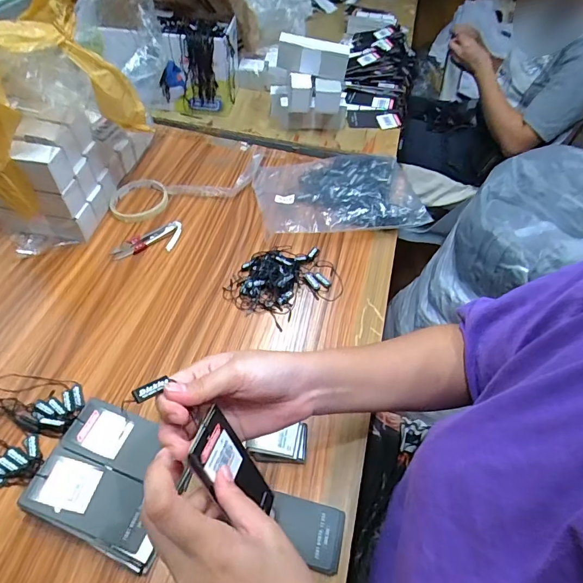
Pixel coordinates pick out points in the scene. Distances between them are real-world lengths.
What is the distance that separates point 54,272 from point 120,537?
34.9 cm

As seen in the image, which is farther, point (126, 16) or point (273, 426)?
point (126, 16)

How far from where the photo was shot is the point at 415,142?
112.5 cm

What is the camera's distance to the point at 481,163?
105.7 centimetres

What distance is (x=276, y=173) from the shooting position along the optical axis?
0.677 m

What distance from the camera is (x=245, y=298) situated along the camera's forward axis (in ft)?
1.707

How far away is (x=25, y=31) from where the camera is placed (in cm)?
40.3

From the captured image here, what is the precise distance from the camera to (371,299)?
0.537 m

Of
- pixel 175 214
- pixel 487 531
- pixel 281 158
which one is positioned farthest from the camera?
pixel 281 158

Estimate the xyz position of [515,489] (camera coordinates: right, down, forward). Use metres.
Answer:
(0.131, 0.116, 0.231)

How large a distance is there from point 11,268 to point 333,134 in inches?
22.89

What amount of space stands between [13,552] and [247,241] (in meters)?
0.421

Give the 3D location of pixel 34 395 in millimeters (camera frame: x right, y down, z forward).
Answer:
(-275, 111, 424)

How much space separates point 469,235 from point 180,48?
64.2 cm

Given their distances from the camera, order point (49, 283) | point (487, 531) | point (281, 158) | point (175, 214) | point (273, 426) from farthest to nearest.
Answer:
1. point (281, 158)
2. point (175, 214)
3. point (49, 283)
4. point (273, 426)
5. point (487, 531)

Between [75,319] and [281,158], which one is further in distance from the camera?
[281,158]

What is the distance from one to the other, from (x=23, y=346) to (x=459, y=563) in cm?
48.3

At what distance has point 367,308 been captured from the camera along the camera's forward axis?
528mm

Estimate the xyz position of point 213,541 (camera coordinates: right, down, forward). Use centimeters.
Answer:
(-4.1, 13.1, 20.7)

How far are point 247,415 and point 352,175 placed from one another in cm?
46.4

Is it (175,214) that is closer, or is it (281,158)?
(175,214)

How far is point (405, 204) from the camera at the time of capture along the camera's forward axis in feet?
1.942

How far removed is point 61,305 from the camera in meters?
0.506
